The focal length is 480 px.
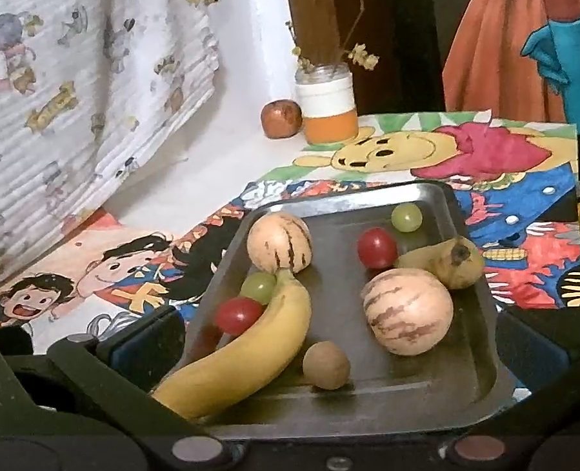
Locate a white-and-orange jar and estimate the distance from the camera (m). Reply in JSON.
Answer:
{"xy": [327, 110], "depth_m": 0.656}

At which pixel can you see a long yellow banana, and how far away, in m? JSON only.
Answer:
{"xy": [250, 349], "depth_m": 0.276}

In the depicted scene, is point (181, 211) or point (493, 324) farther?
point (181, 211)

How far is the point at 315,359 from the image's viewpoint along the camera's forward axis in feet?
0.879

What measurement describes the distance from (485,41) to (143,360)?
869mm

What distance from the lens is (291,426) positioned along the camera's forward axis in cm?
24.9

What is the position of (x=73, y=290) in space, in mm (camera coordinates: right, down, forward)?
(-213, 56, 440)

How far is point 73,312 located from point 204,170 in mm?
348

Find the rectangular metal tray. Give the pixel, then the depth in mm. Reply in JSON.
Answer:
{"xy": [470, 368], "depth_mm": 252}

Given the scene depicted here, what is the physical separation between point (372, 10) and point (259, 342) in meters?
0.707

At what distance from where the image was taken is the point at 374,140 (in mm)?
662

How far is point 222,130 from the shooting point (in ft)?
2.376

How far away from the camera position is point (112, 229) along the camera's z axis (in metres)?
0.538

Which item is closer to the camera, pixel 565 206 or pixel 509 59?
pixel 565 206

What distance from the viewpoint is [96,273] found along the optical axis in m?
0.463

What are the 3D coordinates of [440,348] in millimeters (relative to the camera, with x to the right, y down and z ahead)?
(89, 69, 275)

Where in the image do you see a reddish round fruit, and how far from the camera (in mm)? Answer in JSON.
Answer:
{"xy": [281, 118], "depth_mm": 736}

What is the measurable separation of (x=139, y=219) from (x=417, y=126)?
15.73 inches

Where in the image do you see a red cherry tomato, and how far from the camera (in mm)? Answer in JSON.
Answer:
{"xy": [238, 315], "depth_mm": 324}

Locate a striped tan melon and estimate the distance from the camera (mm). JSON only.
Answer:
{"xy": [407, 310], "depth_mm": 256}

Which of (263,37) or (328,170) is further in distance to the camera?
(263,37)

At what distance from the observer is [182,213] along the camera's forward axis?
1.834 feet

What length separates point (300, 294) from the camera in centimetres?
31.2
